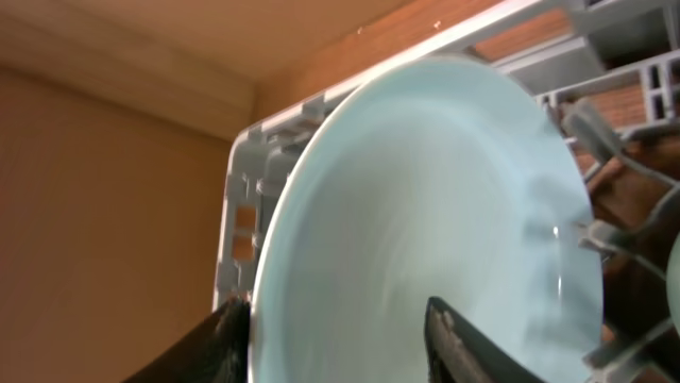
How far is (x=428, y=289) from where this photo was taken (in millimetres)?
137

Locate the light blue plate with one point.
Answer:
(426, 202)

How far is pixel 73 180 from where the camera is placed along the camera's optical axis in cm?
44.3

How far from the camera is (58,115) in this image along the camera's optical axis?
1.467ft

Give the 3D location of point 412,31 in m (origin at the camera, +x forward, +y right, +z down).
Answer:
(0.356, 0.076, -0.167)

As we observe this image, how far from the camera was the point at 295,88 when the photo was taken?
511 millimetres

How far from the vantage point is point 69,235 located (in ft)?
1.409

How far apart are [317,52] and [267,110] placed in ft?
0.435

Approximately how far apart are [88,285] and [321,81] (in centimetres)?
39.8

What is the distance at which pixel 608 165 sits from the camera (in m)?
0.210

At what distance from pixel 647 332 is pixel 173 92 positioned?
0.583 m

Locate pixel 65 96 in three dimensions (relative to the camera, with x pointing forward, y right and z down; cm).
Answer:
(45.5, -36.6, -12.9)

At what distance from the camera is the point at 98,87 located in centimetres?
46.9

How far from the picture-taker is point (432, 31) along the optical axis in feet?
1.098

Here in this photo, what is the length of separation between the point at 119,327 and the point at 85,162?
221mm

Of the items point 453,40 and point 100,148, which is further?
point 100,148

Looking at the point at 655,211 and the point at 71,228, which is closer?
the point at 655,211

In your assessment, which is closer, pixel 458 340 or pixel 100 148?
pixel 458 340
